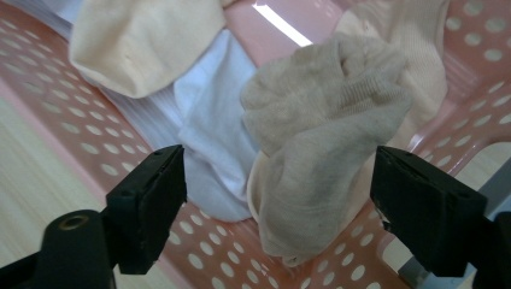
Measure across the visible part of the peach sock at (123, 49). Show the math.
Real size ≈ 8.2 cm
Edges: (69, 49), (205, 49)
Size in the image = 205 - 69 = 136 px
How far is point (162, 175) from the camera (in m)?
0.079
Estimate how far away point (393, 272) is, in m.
0.113
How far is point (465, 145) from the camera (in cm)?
13.7
